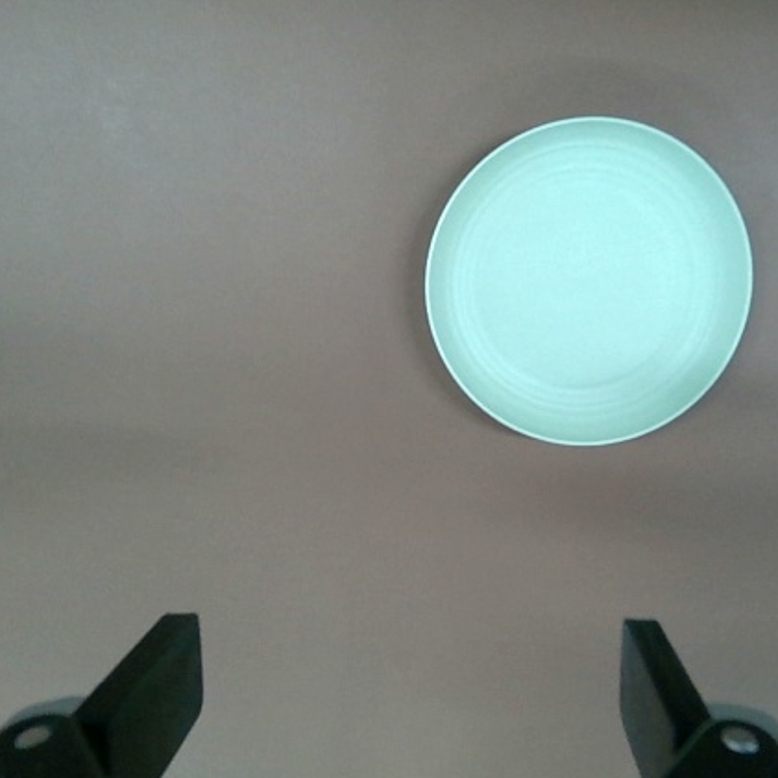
1. The green plate at pixel column 590, row 259 — how wide is it in reality? Answer in a sentence.
That'd be about 22.5 centimeters.
2. How far does the camera sit from the green plate at pixel column 590, row 259? Answer in a sentence.
It's about 50.9 centimeters away.
